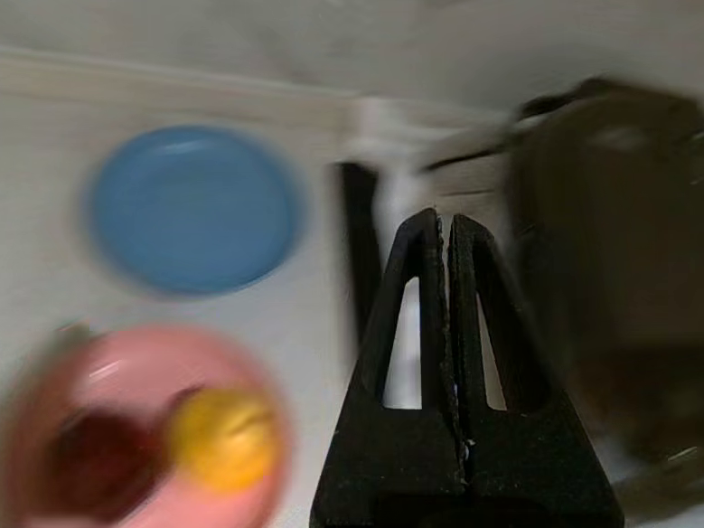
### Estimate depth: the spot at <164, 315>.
51 centimeters

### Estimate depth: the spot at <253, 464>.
41 centimeters

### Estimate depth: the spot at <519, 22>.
60 centimeters

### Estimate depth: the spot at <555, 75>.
66 centimeters

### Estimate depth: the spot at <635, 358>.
36 centimeters

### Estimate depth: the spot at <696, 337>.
37 centimeters

